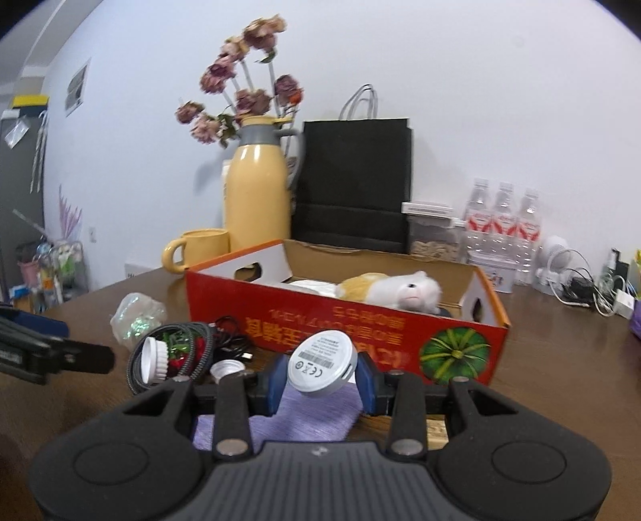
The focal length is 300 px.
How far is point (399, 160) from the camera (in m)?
0.551
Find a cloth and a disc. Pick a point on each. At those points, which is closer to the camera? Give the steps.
Cloth: pixel (305, 413), depth ≈ 19.8 cm
Disc: pixel (323, 363), depth ≈ 13.6 cm
Comparison: 13.6 < 19.8
Closer: disc
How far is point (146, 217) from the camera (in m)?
1.057
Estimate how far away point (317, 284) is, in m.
0.454
